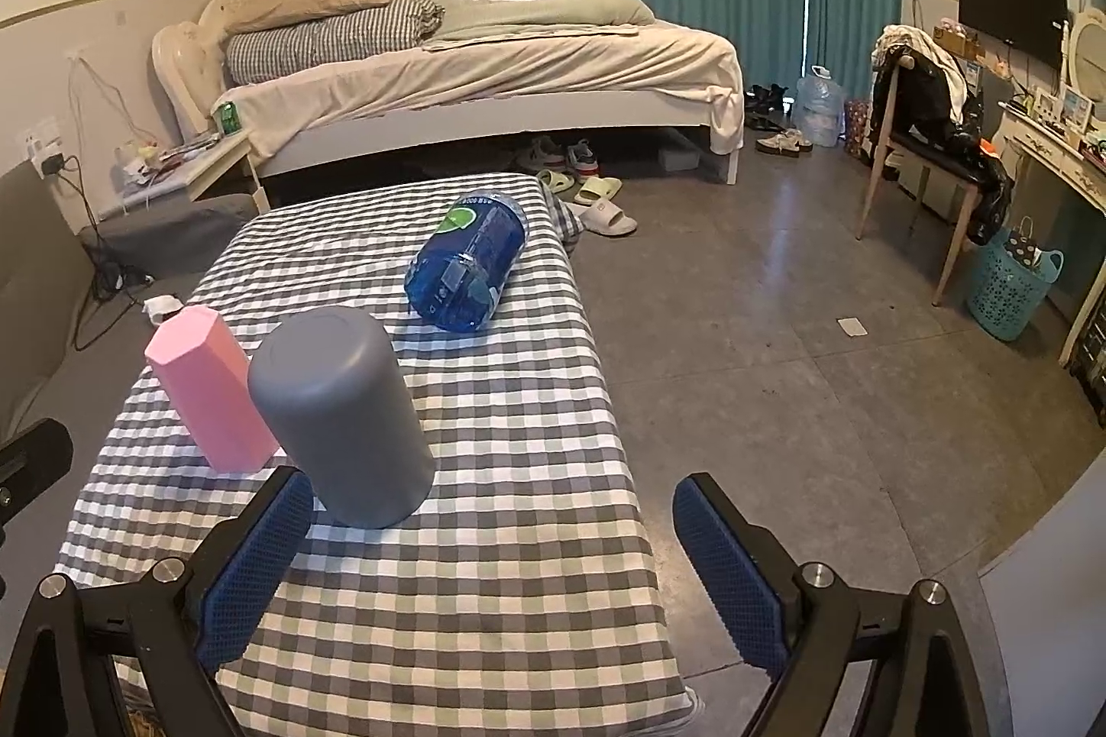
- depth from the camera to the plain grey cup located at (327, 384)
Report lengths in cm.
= 18
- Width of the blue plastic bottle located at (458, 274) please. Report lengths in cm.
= 6
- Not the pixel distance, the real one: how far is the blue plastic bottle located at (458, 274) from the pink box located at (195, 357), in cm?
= 18
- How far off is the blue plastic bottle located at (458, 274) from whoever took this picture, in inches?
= 13
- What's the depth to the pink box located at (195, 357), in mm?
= 221
